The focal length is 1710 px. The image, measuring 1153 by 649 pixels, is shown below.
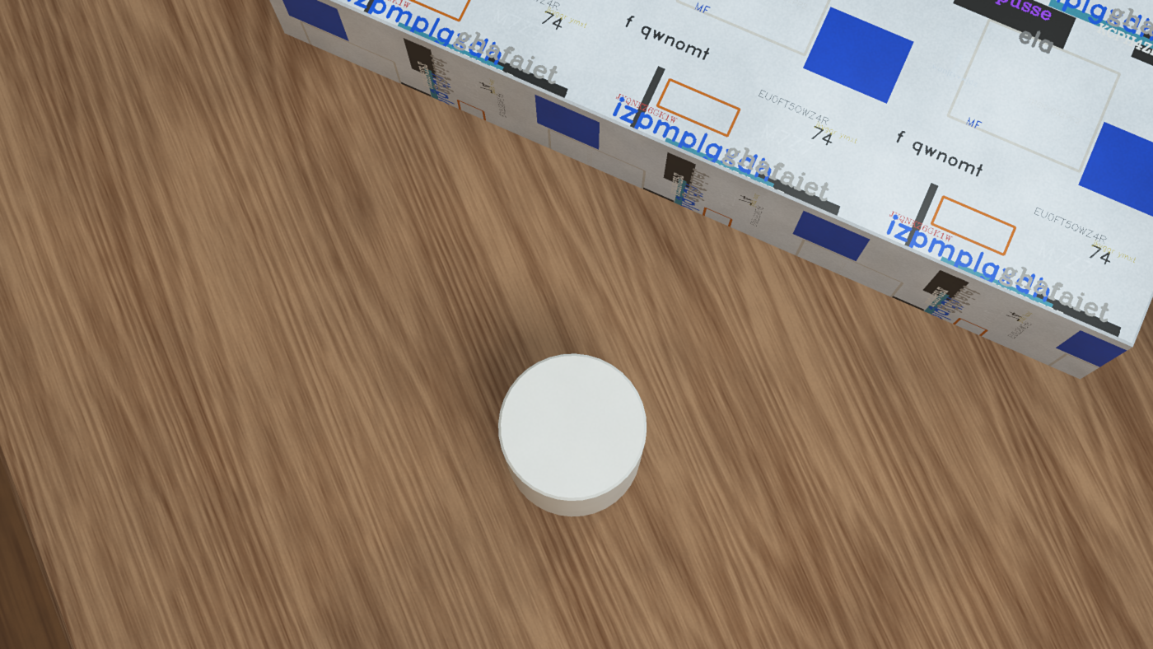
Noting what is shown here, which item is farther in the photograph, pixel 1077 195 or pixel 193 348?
pixel 193 348

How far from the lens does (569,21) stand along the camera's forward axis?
0.534 m

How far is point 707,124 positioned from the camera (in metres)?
0.527

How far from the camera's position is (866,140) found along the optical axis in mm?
525

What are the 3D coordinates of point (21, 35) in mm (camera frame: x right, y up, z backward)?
(-193, 101, -594)

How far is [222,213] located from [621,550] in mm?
176

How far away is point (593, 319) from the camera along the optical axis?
1.879ft

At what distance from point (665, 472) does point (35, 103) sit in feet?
0.822

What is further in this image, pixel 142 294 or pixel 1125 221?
pixel 142 294

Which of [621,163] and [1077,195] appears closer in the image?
[1077,195]

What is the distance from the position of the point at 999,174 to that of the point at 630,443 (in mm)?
140

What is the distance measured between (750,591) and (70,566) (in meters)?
0.221

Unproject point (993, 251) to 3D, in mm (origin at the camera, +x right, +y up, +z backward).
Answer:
(126, 22, -518)

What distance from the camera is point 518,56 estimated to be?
532 millimetres

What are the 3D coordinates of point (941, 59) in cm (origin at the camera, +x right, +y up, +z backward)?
(11.3, 8.2, -53.1)

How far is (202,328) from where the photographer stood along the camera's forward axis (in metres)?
0.573

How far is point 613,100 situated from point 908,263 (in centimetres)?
10.5

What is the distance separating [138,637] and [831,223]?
10.15 inches

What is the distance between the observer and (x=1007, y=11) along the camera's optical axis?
0.534 m

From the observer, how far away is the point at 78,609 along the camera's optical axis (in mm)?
554

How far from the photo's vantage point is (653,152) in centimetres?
53.9
